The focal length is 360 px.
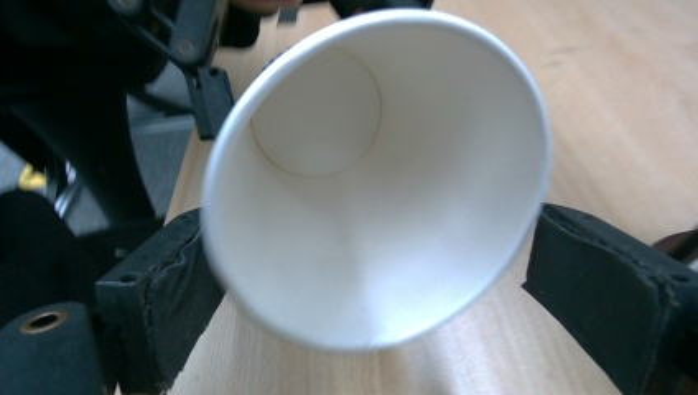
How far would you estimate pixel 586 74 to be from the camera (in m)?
0.285

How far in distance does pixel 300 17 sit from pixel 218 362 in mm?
364

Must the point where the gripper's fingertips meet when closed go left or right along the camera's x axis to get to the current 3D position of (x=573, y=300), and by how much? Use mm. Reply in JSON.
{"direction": "right", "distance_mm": 40}

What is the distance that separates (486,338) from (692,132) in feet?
0.683

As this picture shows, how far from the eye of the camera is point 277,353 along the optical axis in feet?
0.536

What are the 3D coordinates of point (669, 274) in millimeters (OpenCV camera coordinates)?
(55, 13, 61)

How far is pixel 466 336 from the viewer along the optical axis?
0.163m

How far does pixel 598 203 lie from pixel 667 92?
135 millimetres

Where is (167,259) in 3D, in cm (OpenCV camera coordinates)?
(-3.3, 1.1, 6.4)

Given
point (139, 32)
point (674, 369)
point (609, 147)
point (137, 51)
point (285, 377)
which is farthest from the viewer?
point (137, 51)

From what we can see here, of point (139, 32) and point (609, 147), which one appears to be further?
point (609, 147)

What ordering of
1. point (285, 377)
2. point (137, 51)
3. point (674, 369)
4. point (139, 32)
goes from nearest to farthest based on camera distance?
point (674, 369) < point (139, 32) < point (285, 377) < point (137, 51)

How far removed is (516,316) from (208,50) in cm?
17.1

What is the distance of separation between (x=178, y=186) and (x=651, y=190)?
0.961ft

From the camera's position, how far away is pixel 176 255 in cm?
6.6

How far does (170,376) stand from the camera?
0.065 m

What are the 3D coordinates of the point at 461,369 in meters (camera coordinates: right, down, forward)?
(0.049, 0.075, 0.154)

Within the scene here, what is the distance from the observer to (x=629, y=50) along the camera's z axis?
30.3cm

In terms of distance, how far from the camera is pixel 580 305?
0.076 meters

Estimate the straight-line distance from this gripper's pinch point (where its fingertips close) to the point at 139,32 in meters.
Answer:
0.099

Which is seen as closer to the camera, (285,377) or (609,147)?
(285,377)

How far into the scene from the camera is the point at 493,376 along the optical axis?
0.151m

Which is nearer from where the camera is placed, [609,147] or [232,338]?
[232,338]

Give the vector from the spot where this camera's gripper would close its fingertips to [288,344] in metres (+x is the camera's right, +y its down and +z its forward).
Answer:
(-0.036, 0.062, 0.053)

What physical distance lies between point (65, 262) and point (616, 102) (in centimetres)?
38.8

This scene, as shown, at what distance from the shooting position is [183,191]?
0.777ft

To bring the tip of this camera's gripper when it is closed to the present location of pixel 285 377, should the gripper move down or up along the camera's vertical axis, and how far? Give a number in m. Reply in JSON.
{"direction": "down", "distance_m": 0.073}
